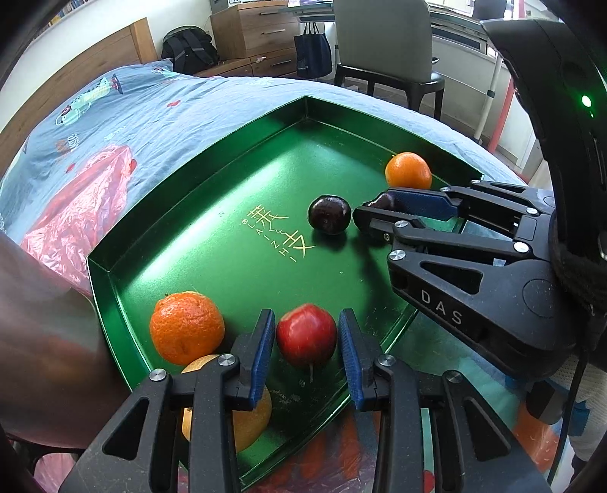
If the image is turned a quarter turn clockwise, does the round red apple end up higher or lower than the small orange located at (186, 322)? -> lower
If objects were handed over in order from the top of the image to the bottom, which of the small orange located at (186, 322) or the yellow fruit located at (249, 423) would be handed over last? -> the yellow fruit
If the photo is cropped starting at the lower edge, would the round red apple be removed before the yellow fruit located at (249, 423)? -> no
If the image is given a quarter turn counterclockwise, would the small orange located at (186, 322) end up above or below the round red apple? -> below
